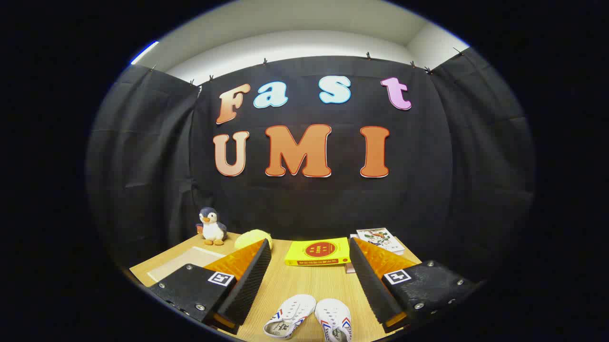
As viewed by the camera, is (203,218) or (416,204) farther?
(416,204)

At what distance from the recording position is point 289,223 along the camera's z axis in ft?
2.764

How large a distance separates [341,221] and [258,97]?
3.263 feet

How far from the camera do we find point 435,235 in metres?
0.703

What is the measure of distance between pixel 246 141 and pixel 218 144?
23.1 cm

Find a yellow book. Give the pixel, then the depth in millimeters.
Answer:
(318, 251), 532 millimeters

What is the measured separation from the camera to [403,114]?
71.9cm

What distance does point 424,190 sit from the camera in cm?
71.7

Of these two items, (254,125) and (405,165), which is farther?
(254,125)

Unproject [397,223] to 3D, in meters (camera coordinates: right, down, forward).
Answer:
(0.487, 0.296, 0.751)

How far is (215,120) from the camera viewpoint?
89.7 cm

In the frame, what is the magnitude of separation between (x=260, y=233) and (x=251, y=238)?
2.05 inches

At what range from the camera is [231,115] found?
874 mm

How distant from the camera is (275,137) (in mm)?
825

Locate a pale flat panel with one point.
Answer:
(193, 256)

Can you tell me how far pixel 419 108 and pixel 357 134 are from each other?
19.17 inches

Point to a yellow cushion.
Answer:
(253, 237)

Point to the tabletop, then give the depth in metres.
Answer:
[304,285], 0.388 metres

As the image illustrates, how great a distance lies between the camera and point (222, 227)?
671mm

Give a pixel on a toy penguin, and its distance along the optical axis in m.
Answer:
(211, 227), 0.629 m

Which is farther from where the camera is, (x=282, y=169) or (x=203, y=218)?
(x=282, y=169)

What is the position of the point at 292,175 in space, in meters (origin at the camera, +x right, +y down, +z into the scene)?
(-0.097, -0.013, 0.825)
